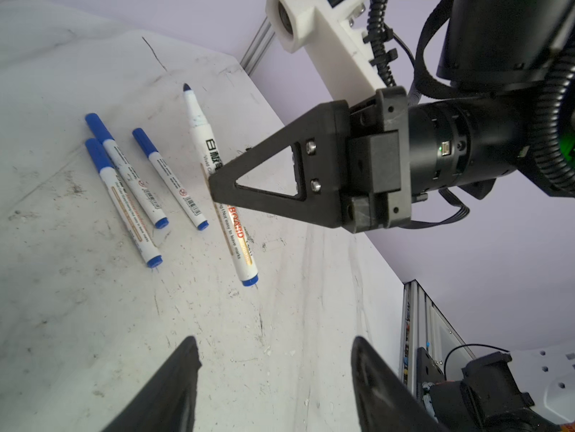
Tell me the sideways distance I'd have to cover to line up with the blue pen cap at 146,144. 15.3 cm left.
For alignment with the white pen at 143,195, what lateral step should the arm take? 13.6 cm left.
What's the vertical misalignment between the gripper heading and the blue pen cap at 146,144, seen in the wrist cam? 2.5 cm up.
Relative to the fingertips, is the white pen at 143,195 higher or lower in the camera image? Higher.
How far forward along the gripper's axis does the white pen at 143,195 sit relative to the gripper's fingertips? Approx. 17.3 cm.
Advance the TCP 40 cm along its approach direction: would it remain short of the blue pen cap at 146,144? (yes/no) No.
